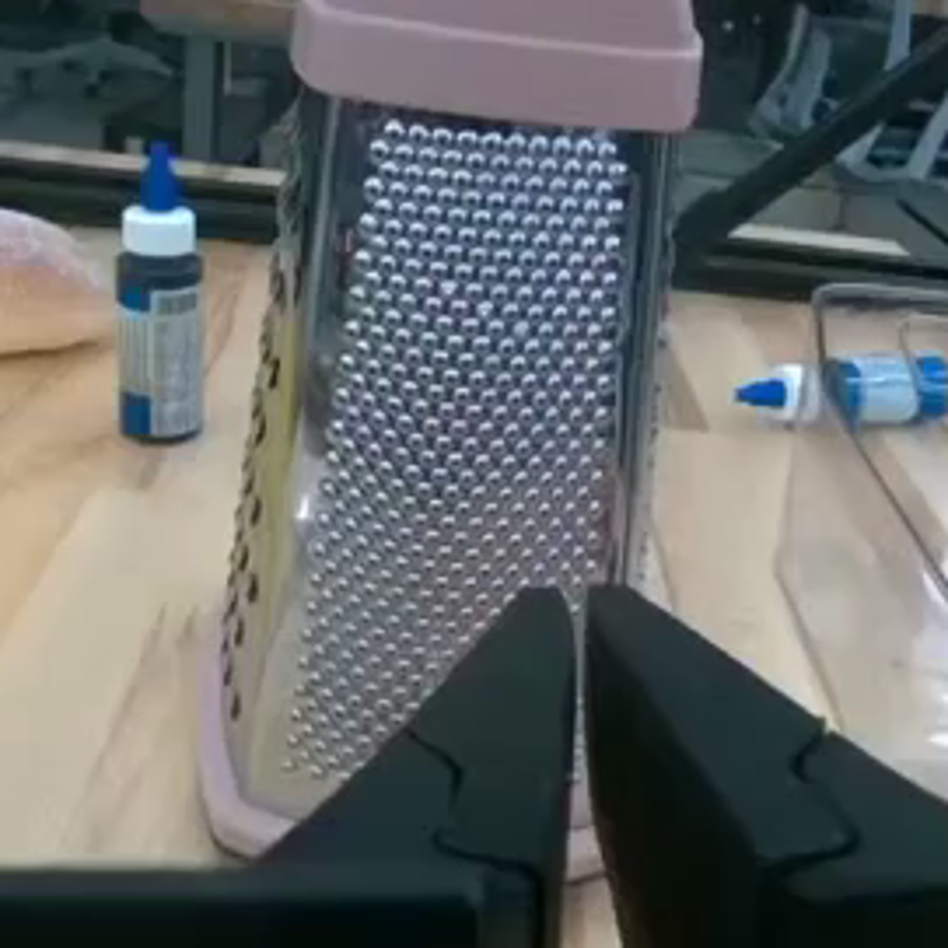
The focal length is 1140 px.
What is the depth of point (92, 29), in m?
4.523
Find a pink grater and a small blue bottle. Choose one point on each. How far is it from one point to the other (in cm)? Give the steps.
Pink grater: at (494, 47), depth ≈ 20.3 cm
Small blue bottle: at (162, 264), depth ≈ 44.8 cm
Offset across the image ≈ 12.9 cm
Depth offset = 44.8 − 20.3 = 24.5 cm
Total distance = √(offset across the image² + depth offset²) = √(12.9² + 24.5²) = 27.7 cm
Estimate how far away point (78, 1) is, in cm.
448.7
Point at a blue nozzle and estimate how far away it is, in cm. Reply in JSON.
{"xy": [162, 187], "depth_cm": 44.5}
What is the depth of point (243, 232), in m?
0.743
